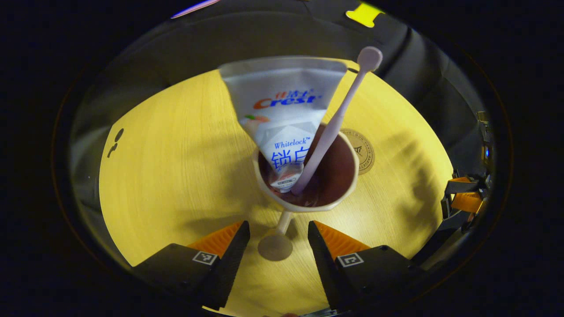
Query: How far back from the lens is the surface at (384, 200)? Measure in metres. Return JSON.
Result: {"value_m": 0.18}
Query: How far back from the lens is the surface at (355, 203)? Measure in metres. Return JSON.
Result: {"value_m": 0.18}
Query: How far back from the lens is the surface at (400, 176)? Measure in metres. Return JSON.
Result: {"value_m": 0.20}
Query: How far back from the lens is the surface at (160, 164)? Measure in metres. Return JSON.
Result: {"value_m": 0.18}
Query: How far back from the lens is the surface at (236, 127)? Measure in metres. Return JSON.
Result: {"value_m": 0.22}
Query: How far back from the lens is the surface at (253, 177)? Measure in metres. Return JSON.
Result: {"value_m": 0.19}
Query: Quick one: depth of the surface at (372, 102)? Measure in metres. Return JSON.
Result: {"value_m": 0.28}
